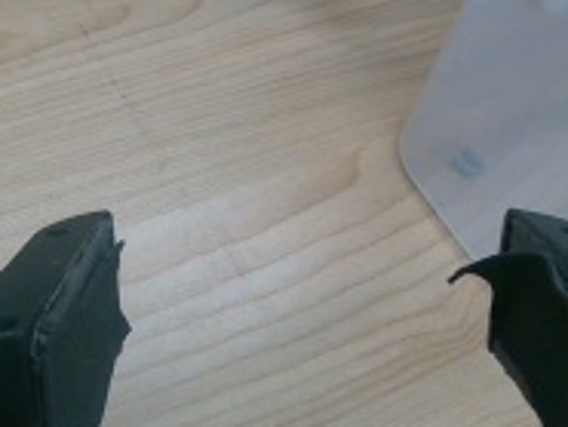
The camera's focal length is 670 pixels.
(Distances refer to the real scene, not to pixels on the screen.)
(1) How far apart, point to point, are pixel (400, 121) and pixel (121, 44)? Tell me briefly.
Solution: roughly 11.1 centimeters
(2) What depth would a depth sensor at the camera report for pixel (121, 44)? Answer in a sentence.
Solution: It's about 25.6 centimeters away.
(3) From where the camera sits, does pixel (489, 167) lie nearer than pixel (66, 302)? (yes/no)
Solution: no
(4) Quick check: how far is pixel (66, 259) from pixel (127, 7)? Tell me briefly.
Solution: Approximately 20.2 centimeters.
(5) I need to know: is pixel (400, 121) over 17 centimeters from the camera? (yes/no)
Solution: yes
